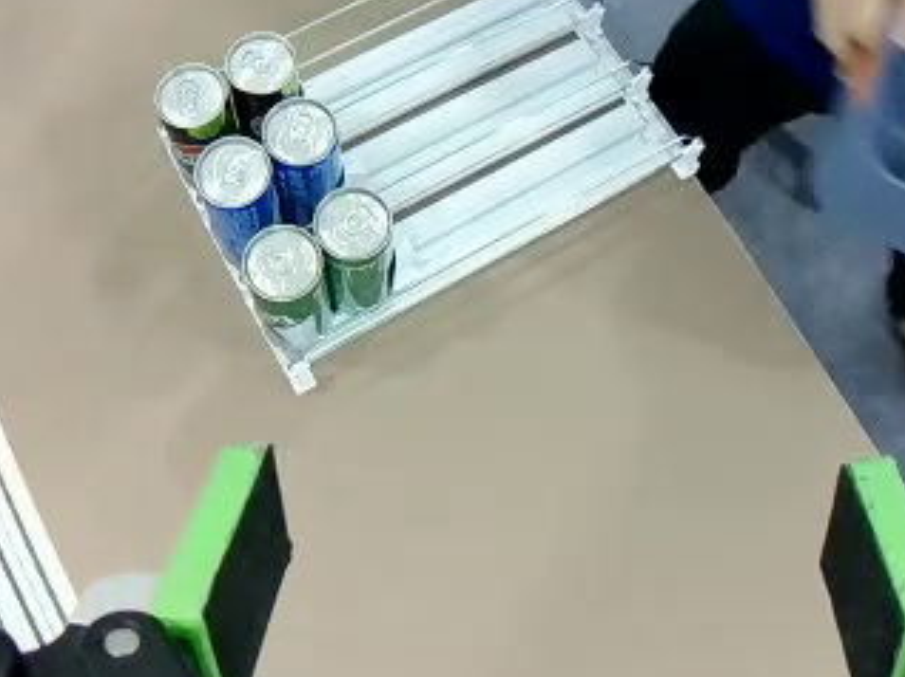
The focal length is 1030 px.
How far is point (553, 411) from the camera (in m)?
0.765
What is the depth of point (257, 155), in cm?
66.2
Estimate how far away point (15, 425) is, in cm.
70.6
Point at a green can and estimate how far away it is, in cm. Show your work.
Position in the image: (354, 226)
Endpoints: (324, 253), (392, 248)
Size in pixels = sqrt((392 - 324)^2 + (253 - 248)^2) = 68 px
Real size ≈ 4.4 cm
Distance from the camera = focal length * real size / size in pixels = 1030 * 4.4 / 68 = 66.6 cm
